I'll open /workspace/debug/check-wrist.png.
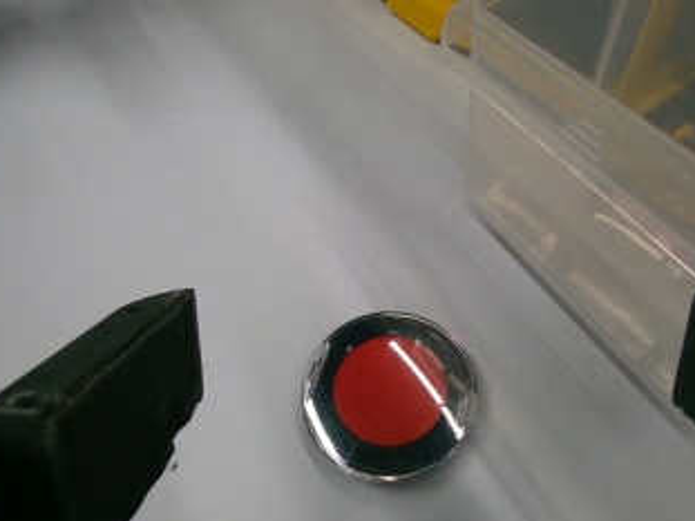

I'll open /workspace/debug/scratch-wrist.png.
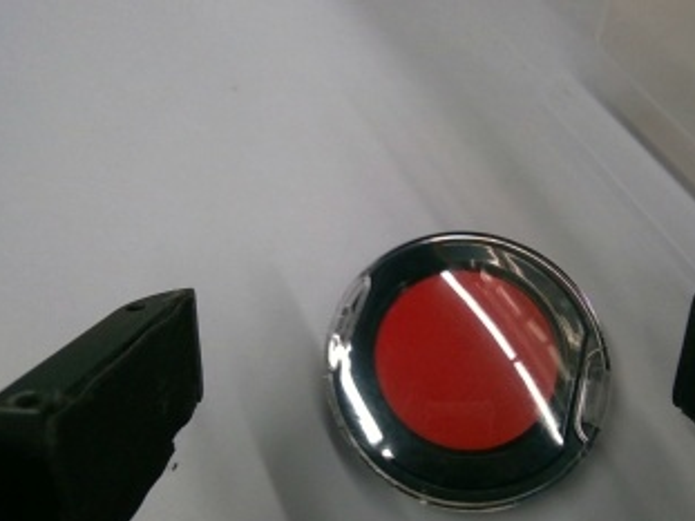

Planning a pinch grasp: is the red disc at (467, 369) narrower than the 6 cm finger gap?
Yes
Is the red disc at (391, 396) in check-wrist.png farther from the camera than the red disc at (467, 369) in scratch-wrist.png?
Yes
